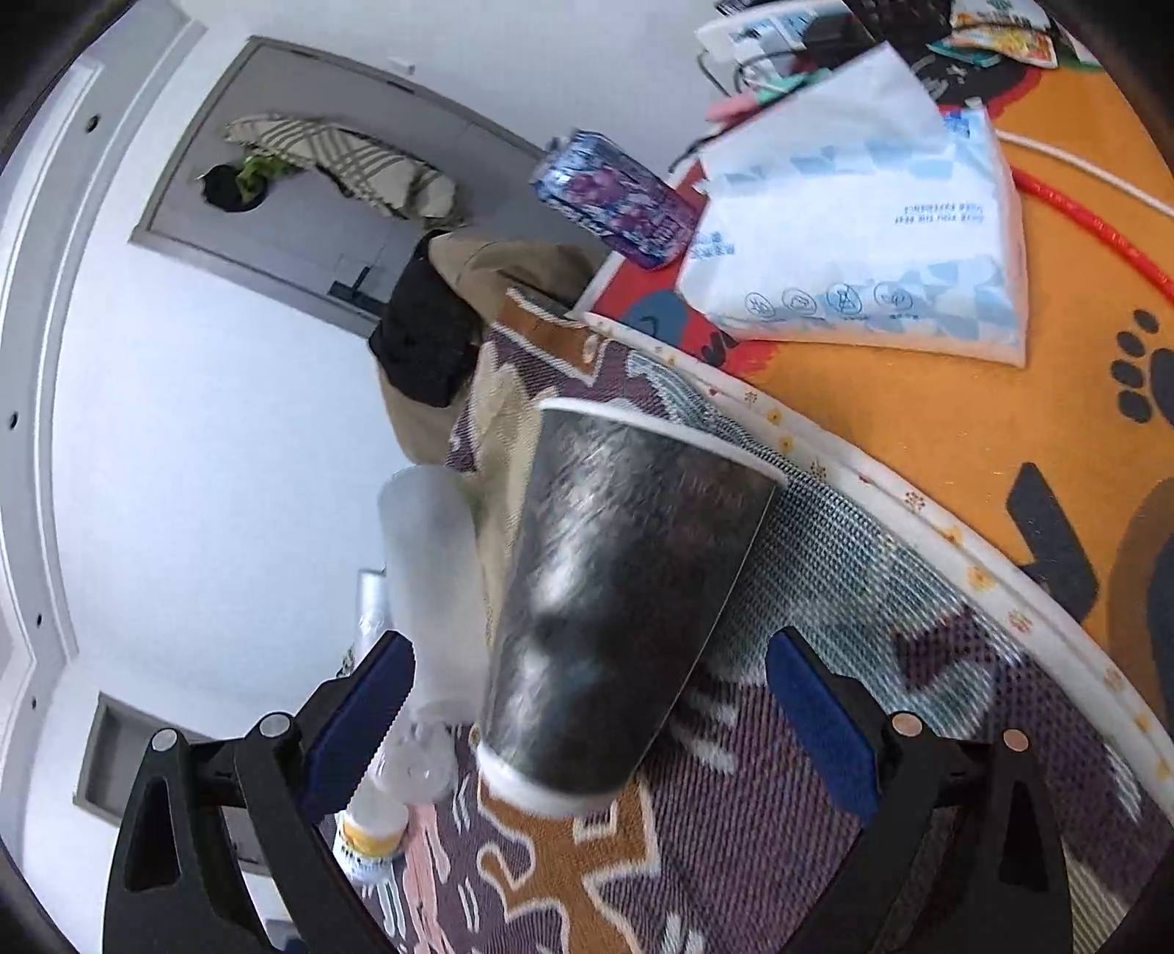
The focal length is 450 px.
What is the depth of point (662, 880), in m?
0.129
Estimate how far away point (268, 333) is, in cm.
122.5
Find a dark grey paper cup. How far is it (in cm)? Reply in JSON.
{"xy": [623, 602], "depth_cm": 12.0}
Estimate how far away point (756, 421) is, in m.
0.175
